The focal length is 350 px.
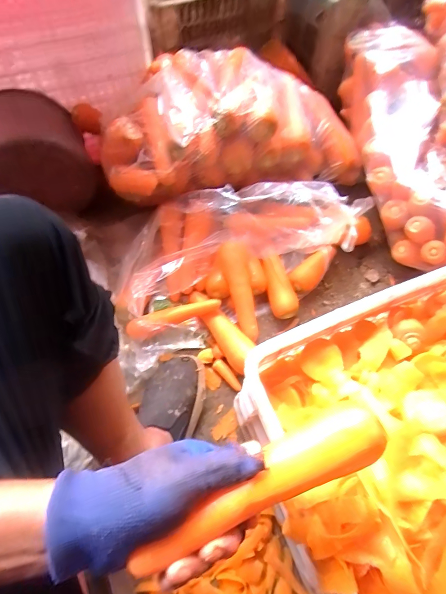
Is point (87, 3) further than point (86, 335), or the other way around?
point (87, 3)

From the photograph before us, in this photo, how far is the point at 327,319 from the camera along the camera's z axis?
1.406 ft

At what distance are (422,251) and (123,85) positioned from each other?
64.0 centimetres

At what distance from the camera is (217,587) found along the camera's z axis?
542mm

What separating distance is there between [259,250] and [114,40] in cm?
45.1

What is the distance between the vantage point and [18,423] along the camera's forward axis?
1.061 ft

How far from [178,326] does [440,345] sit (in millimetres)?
432

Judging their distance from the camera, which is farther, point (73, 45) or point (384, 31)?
point (384, 31)

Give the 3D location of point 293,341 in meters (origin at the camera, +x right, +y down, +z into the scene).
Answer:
(0.084, 0.052, 0.419)

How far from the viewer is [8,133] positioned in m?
0.591

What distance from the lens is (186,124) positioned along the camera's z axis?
2.031ft

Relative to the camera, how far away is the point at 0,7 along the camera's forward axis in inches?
20.28

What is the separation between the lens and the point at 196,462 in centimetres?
25.4

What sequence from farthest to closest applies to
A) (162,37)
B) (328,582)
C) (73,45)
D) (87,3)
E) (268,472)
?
1. (162,37)
2. (73,45)
3. (87,3)
4. (328,582)
5. (268,472)

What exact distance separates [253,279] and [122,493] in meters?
0.506

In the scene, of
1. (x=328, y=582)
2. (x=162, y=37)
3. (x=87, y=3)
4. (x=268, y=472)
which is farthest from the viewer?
(x=162, y=37)

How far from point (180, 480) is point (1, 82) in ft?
2.338

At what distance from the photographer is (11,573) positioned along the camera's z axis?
24.0 centimetres

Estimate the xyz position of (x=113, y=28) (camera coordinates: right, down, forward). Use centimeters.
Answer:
(-18.4, -45.3, 59.9)

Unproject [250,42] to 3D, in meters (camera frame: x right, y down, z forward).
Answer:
(0.058, -0.548, 0.761)

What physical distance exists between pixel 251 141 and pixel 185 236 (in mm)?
213

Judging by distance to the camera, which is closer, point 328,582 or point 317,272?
point 328,582

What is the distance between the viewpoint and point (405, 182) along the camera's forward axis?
64.2 cm
